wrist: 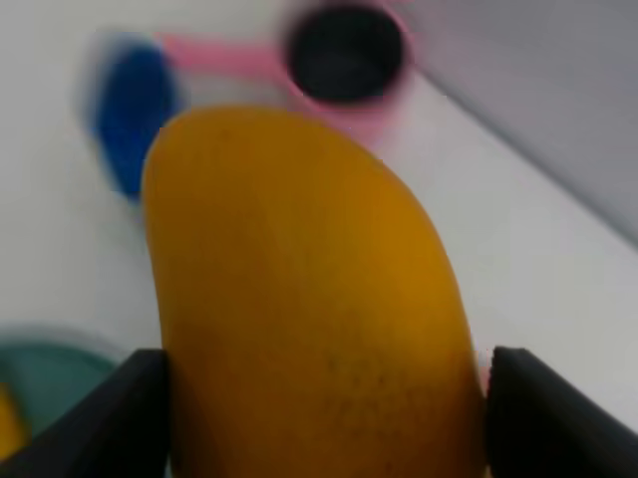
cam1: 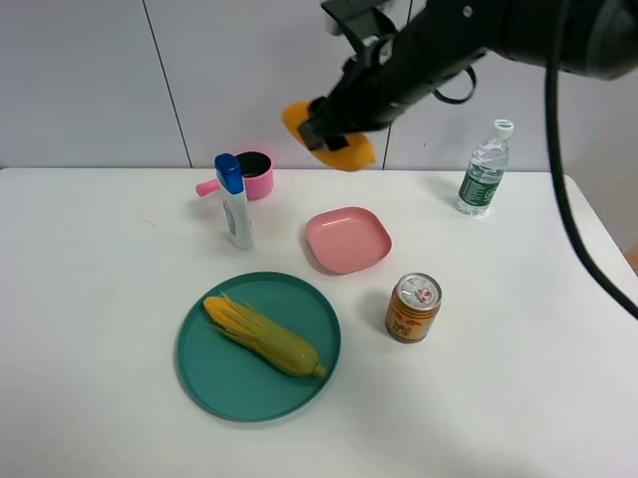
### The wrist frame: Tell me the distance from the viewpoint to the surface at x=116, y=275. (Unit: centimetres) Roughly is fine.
37

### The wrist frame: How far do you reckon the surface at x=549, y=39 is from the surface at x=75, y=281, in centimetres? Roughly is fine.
32

